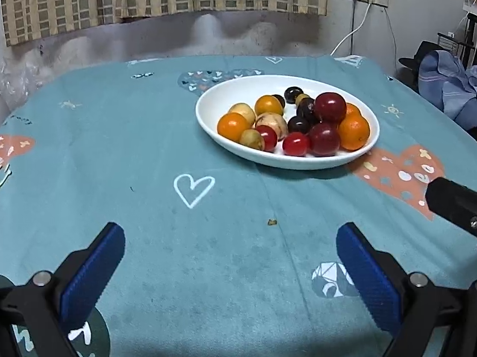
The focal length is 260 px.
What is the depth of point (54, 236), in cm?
20.3
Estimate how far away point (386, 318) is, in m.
0.058
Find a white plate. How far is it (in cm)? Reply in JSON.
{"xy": [219, 98], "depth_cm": 40.3}
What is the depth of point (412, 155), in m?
0.302
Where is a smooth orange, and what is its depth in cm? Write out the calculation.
Position in the image: (233, 123)
Opposite edges: (223, 137), (241, 114)
Apparent size = √((241 − 223)² + (137 − 114)²) = 29 px
Physical size ≈ 3.4 cm
Depth = focal length × physical size ÷ apparent size = 260 × 3.4 ÷ 29 = 30.5 cm
